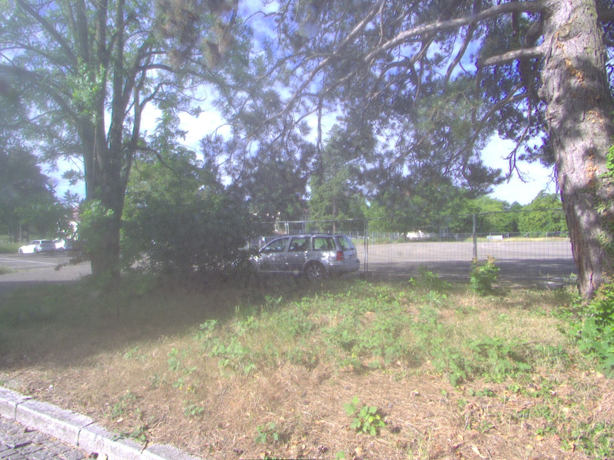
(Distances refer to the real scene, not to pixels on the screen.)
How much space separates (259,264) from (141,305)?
14.9 ft

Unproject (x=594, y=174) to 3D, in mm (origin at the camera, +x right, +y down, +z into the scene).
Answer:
(3474, -647, 4809)

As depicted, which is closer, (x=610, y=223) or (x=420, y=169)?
(x=610, y=223)

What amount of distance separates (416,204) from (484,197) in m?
1.87

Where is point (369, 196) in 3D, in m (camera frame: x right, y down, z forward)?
(2.01, -1.06, 12.50)

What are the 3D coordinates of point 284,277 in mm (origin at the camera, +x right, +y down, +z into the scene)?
(-647, 1301, 10745)

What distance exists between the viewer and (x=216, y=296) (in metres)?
8.28

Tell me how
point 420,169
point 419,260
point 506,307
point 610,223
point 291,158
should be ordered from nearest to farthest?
point 610,223 → point 506,307 → point 291,158 → point 420,169 → point 419,260

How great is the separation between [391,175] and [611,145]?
23.9 feet

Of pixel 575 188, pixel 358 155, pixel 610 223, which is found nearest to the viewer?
pixel 610 223

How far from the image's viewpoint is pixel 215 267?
9.02 m

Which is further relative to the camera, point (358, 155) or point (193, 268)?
point (358, 155)

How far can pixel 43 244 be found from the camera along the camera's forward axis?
37521 mm

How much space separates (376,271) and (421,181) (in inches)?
183

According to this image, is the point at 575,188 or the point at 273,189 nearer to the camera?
the point at 575,188

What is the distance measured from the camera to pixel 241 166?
804cm

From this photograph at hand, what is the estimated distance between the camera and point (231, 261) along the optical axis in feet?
29.2

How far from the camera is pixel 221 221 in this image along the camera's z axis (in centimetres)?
875

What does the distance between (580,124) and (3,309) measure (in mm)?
8983

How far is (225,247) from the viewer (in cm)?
856

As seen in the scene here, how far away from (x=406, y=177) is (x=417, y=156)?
0.74 meters

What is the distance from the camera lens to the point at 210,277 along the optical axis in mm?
8928

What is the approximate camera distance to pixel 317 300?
6.73 metres
